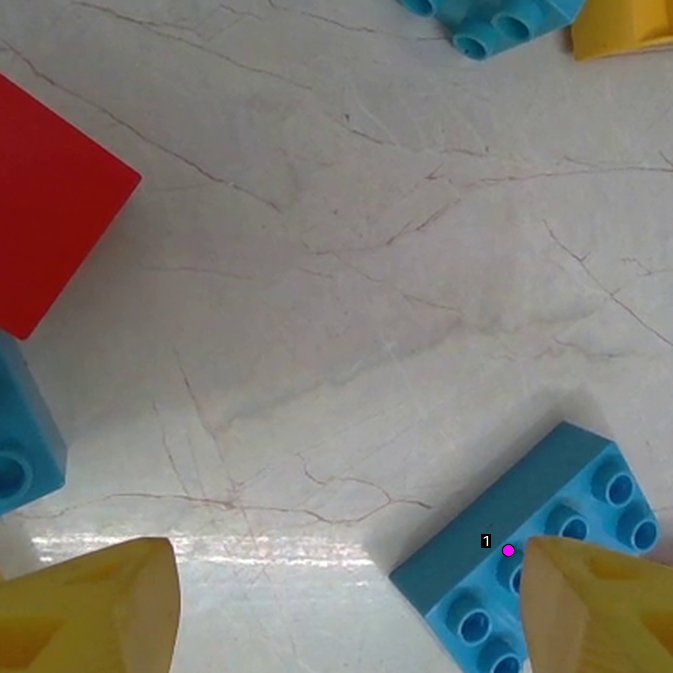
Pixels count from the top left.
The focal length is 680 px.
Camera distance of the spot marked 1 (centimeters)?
15.9
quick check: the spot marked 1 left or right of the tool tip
right
